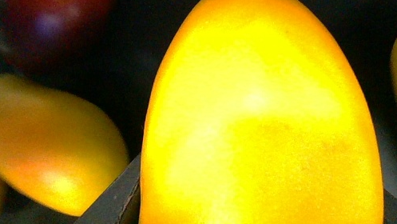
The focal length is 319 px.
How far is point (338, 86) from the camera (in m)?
0.07
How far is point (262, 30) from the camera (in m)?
0.07
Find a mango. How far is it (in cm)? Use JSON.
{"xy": [255, 117], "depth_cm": 6.3}
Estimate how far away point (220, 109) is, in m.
0.06
